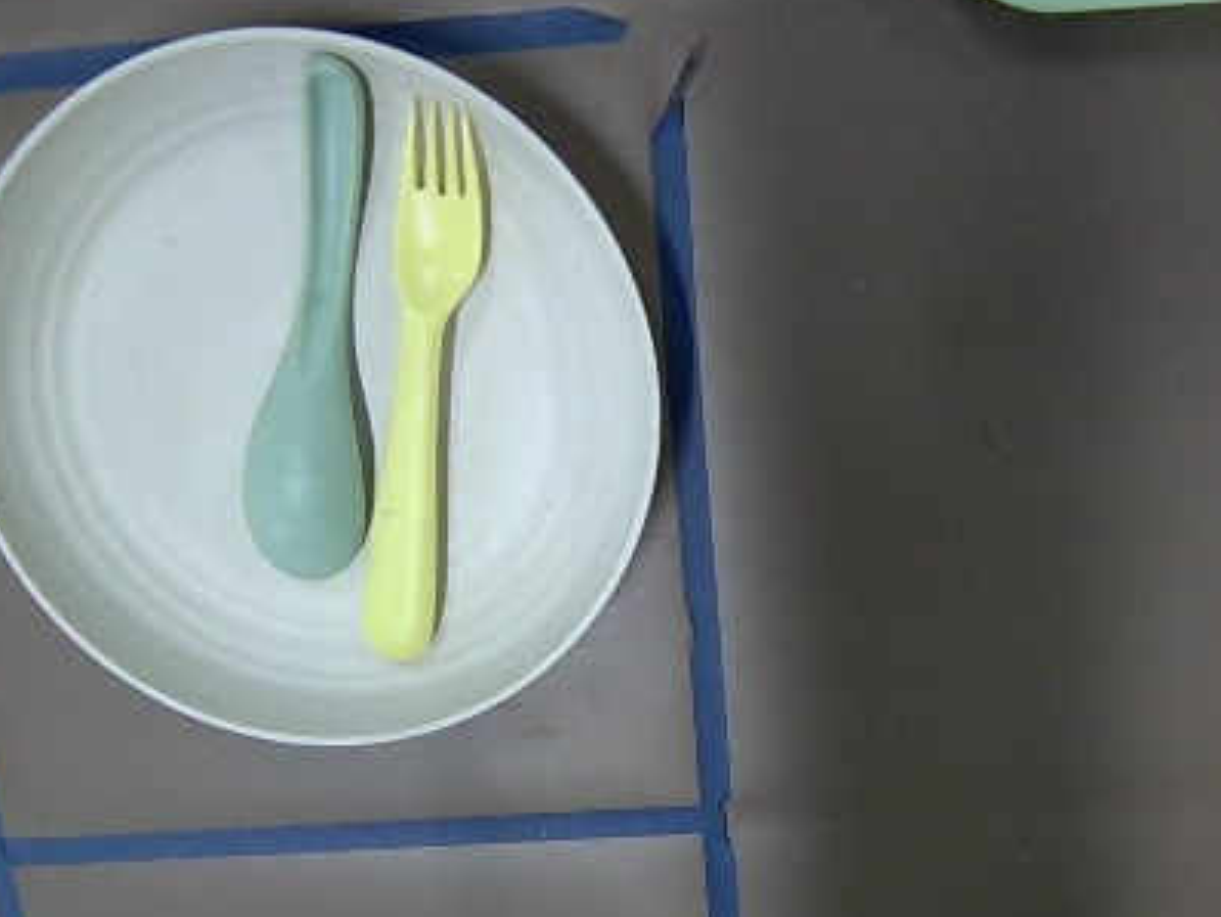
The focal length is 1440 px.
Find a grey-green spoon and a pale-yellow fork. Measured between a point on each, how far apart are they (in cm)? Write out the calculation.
Grey-green spoon: at (311, 354), depth ≈ 41.2 cm
Pale-yellow fork: at (421, 415), depth ≈ 41.5 cm
Difference across the image ≈ 3.6 cm
Depth difference = 41.5 - 41.2 = 0.3 cm
Straight-line distance = √(difference across the image² + depth difference²) = √(3.6² + 0.3²) = 3.6 cm
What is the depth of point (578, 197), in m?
0.387
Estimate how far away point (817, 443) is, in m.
0.424
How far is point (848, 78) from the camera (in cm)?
39.0
